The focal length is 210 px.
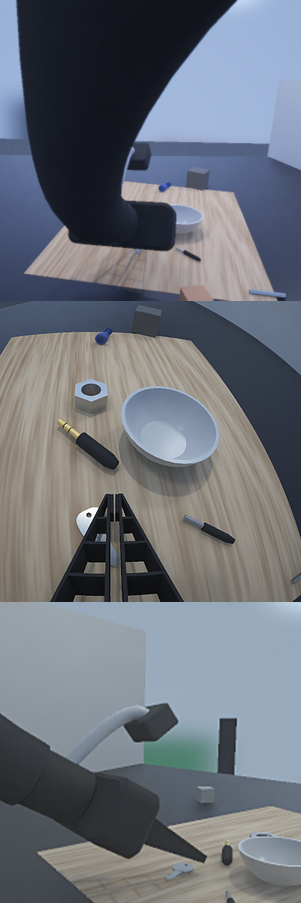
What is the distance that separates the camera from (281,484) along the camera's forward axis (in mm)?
206

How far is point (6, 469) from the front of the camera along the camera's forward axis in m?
0.141

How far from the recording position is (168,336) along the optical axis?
359 mm

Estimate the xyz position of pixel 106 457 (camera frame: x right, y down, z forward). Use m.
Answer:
(-0.034, 0.005, 0.158)

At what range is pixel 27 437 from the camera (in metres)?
0.164

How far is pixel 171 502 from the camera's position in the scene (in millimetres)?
163

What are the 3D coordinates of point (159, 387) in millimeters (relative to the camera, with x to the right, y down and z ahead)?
(9, -62, 195)

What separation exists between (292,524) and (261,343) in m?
0.577

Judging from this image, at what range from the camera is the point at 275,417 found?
28.3 centimetres

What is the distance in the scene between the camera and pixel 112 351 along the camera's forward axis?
0.278 metres

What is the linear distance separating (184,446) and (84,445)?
3.61 inches

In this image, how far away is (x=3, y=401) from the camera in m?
0.180

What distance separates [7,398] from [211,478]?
0.753 feet

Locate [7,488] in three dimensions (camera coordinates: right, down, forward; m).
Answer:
(-0.112, 0.030, 0.133)

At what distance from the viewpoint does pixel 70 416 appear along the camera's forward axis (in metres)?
0.189
